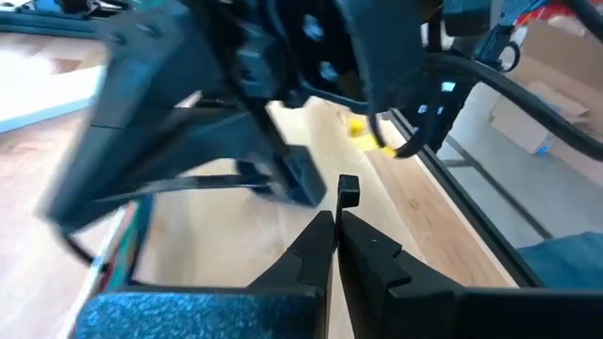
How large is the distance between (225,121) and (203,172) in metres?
0.11

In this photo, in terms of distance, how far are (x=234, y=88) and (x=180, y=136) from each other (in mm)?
28

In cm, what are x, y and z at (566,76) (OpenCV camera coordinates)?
(179.3, -64.9, 205.7)

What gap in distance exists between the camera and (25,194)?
17.9 cm

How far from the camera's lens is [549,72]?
7.051ft

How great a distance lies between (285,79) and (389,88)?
43mm

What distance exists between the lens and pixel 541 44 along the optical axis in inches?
86.52

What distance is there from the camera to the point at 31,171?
0.632 feet

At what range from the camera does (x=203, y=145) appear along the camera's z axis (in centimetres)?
12.4

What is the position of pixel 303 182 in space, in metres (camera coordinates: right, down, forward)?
(0.000, 0.005, 0.164)

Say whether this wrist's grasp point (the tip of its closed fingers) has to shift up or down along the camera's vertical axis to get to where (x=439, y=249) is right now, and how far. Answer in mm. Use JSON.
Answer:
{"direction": "down", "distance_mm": 32}

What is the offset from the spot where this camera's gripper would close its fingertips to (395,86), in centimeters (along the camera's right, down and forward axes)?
(2.4, -5.1, 0.2)

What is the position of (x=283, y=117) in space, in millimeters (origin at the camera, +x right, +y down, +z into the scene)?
(-20, -54, 299)

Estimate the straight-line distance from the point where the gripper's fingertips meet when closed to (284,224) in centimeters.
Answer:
9.0

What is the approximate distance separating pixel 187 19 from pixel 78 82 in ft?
0.79

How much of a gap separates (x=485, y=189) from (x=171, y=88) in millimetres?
1976

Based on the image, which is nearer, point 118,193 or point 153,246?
point 118,193

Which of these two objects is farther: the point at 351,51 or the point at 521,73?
the point at 521,73

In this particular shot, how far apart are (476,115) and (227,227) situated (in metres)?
2.87

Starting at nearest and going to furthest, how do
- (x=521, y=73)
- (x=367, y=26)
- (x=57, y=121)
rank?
(x=367, y=26), (x=57, y=121), (x=521, y=73)

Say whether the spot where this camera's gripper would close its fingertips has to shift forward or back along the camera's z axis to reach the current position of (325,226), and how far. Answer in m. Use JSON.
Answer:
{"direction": "back", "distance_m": 0.020}

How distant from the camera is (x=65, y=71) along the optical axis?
29.6cm

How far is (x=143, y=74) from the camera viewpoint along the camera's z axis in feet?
0.35

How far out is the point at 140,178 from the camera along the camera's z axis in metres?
0.11

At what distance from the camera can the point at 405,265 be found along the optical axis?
0.07 metres

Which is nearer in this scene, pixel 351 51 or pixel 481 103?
pixel 351 51

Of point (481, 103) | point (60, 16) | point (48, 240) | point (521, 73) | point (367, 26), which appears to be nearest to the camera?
point (367, 26)
